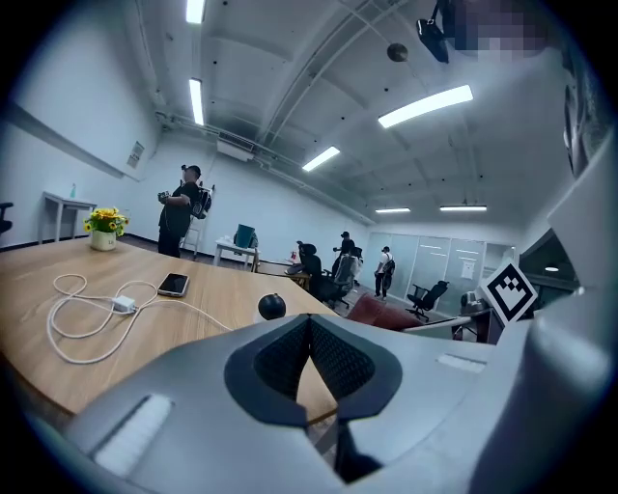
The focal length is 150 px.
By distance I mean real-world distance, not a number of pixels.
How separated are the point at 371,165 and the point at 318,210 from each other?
2277 millimetres

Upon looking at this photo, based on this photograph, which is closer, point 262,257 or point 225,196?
point 225,196

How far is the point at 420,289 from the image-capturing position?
9.821 ft

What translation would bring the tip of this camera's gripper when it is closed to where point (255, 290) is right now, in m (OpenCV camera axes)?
(-0.233, 0.147, 0.473)

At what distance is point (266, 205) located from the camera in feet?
13.701

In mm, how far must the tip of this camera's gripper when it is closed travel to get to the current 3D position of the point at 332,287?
2113

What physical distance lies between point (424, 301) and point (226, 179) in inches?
235.74

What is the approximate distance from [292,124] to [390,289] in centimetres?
597.1

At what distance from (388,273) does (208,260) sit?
208.74 inches

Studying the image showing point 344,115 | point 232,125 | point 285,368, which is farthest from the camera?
point 232,125

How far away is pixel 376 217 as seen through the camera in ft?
20.464

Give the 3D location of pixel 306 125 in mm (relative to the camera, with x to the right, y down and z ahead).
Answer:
(-43, -2747, 2841)

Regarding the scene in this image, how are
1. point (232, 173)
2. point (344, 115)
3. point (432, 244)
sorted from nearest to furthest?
point (344, 115), point (232, 173), point (432, 244)

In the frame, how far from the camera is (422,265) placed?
418.8 cm

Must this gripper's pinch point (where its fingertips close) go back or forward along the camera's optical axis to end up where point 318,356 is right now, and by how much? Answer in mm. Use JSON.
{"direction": "back", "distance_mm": 28}

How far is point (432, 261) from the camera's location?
3959 millimetres

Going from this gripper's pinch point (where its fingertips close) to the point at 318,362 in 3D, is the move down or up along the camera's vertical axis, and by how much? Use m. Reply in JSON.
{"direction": "down", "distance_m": 0.026}

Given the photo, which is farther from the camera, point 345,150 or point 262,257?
point 262,257

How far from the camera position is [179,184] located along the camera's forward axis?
289.5cm

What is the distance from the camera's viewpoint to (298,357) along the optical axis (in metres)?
0.079

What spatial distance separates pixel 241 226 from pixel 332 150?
2.142m

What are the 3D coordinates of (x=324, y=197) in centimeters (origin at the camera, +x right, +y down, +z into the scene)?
(55.0, -156.2, 472.0)

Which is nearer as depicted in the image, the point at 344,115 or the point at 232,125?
the point at 344,115

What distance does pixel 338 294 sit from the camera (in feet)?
6.414

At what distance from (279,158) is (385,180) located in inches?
136.08

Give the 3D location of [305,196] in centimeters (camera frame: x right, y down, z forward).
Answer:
(-9.6, -162.1, 480.8)

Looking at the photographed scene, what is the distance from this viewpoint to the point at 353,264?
2.525m
